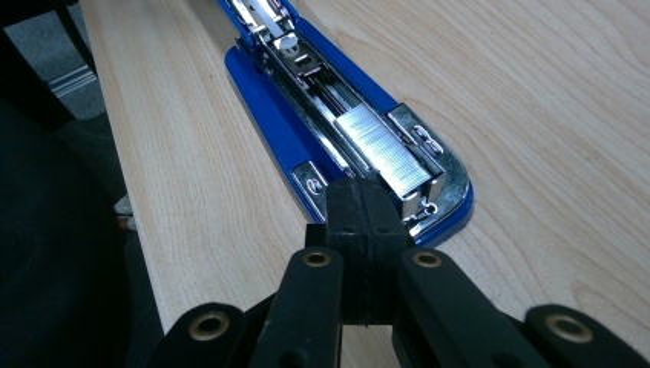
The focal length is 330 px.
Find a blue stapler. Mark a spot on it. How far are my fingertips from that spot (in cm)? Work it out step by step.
Where the fingertips would meet: at (350, 203), depth ≈ 11.2 cm
Blue stapler: at (339, 131), depth ≈ 11.2 cm
Ahead = object depth − fingertip depth = 11.2 − 11.2 = 0.0 cm
Right of the fingertips ≈ -0.4 cm
Down from the fingertips ≈ -2.4 cm
Total distance = √(ahead² + right² + down²) = √(0.0² + (-0.4)² + (-2.4)²) = 2.4 cm
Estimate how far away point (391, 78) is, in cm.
15.9
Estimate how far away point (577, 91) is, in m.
0.141
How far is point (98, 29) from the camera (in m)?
0.212
